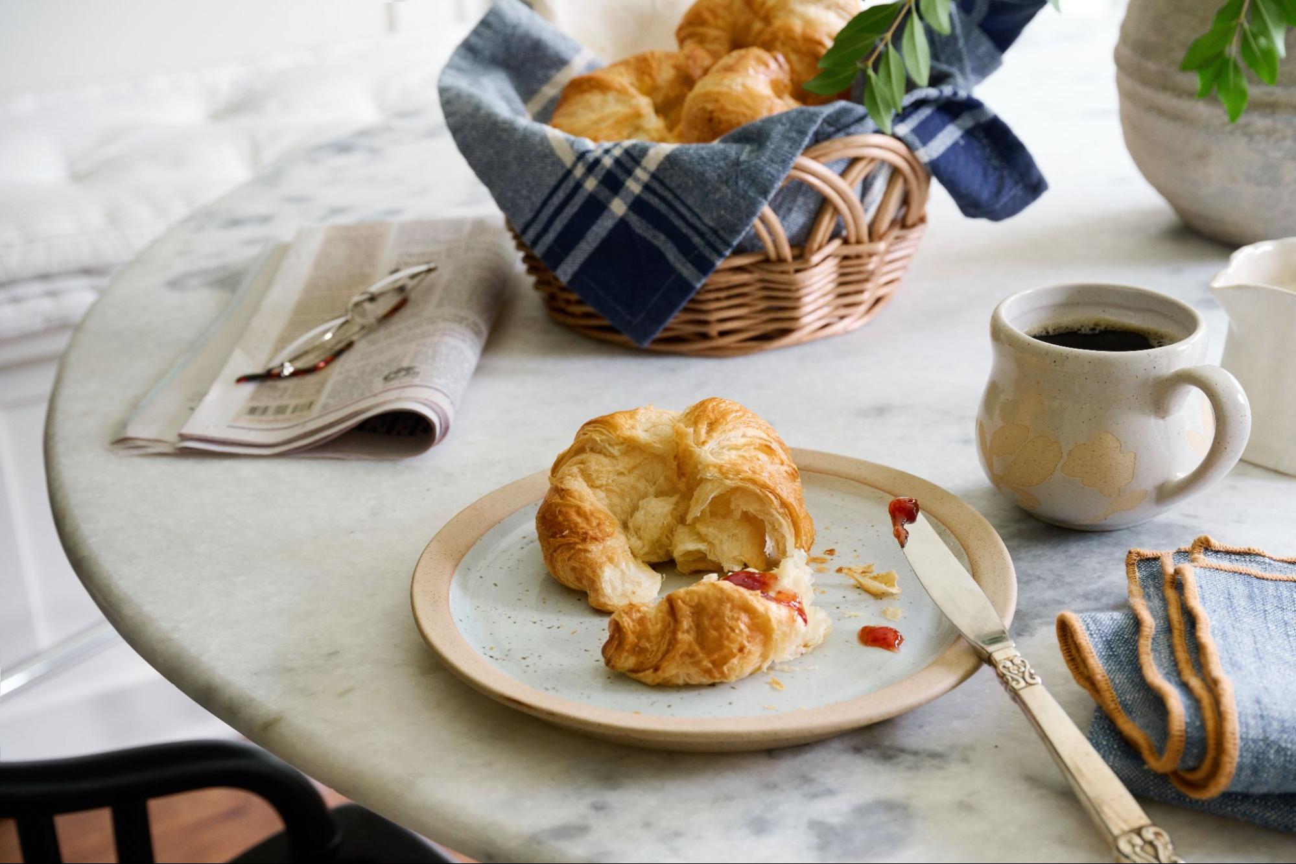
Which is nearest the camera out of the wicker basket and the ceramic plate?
Going with the ceramic plate.
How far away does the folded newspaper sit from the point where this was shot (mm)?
Roughly 945 mm from the viewpoint.
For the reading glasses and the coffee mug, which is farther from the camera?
The reading glasses, by depth.
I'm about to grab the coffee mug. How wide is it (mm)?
Around 110 mm across.
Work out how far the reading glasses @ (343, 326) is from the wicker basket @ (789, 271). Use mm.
My estimate is 249 mm.
